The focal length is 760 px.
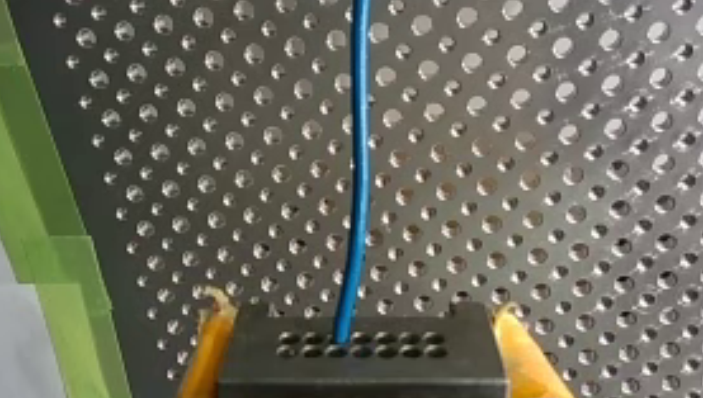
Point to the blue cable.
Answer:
(361, 140)

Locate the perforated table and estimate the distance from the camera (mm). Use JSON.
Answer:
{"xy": [630, 102], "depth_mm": 351}

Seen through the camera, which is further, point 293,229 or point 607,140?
point 293,229

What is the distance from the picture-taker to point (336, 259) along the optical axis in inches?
15.61

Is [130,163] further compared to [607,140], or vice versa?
[130,163]

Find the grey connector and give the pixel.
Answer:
(366, 376)

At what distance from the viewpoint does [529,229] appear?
0.376 m

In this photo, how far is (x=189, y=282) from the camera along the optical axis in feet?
1.351

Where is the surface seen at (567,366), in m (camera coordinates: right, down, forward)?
(0.114, 0.088, 0.400)

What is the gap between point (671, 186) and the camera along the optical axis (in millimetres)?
359

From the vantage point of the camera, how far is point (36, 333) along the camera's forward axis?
1.442ft

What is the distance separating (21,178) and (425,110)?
0.215m

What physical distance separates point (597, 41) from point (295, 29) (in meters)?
0.135

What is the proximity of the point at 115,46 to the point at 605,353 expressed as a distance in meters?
0.290

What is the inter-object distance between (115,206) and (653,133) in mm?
269

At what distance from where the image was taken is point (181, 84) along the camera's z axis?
374 mm

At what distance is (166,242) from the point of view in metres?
0.408

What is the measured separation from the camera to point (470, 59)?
13.98 inches

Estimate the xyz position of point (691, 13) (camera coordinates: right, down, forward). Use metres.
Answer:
(0.145, -0.079, 0.333)

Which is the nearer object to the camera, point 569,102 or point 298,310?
point 569,102
